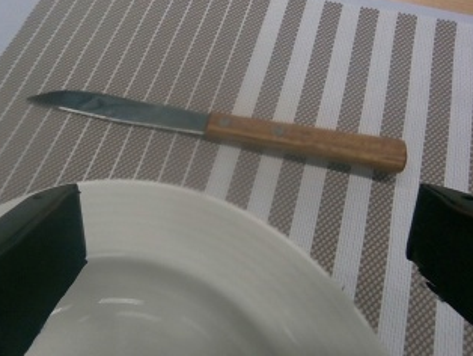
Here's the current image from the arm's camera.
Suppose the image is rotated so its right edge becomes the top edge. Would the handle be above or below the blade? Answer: above
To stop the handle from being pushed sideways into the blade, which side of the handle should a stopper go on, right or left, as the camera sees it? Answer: left
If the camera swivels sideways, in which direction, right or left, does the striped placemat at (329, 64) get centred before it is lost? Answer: right
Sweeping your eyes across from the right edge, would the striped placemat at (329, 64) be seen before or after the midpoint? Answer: before
